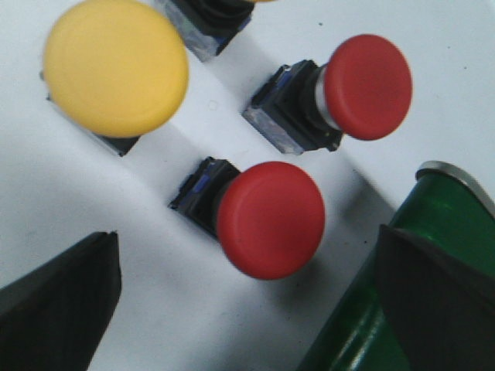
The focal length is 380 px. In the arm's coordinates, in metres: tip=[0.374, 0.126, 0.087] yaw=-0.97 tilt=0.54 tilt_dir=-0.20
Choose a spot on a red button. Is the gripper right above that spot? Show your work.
Red button: pixel (271, 218)
Where the gripper would land: (240, 274)
Offset right in the picture ≈ 0.010 m
Offset up in the picture ≈ 0.018 m
Picture right, in the arm's axes = (cos(yaw), sin(yaw)) = (cos(-0.97), sin(-0.97)) = (0.565, -0.825)
Picture up, in the arm's axes = (-sin(yaw), cos(yaw)) = (0.825, 0.565)
Move = offset right * picture right + offset up * picture up = 0.010 * (0.565, -0.825) + 0.018 * (0.825, 0.565) = (0.020, 0.002) m
New position = tip + move = (0.374, 0.126) + (0.020, 0.002) = (0.394, 0.128) m
Length of the move = sqrt(0.020^2 + 0.002^2) = 0.02010 m
Lined up (within 0.02 m)? 0.02010 >= 0.02, so no
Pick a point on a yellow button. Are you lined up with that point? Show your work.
Yellow button: pixel (116, 71)
Where the gripper would land: (240, 274)
Offset right in the picture ≈ -0.038 m
Offset up in the picture ≈ 0.059 m
Picture right, in the arm's axes = (cos(yaw), sin(yaw)) = (cos(-0.97), sin(-0.97)) = (0.565, -0.825)
Picture up, in the arm's axes = (-sin(yaw), cos(yaw)) = (0.825, 0.565)
Move = offset right * picture right + offset up * picture up = -0.038 * (0.565, -0.825) + 0.059 * (0.825, 0.565) = (0.027, 0.065) m
New position = tip + move = (0.374, 0.126) + (0.027, 0.065) = (0.401, 0.191) m
Length of the move = sqrt(0.027^2 + 0.065^2) = 0.070 m
Lined up (within 0.02 m)? 0.070 >= 0.02, so no
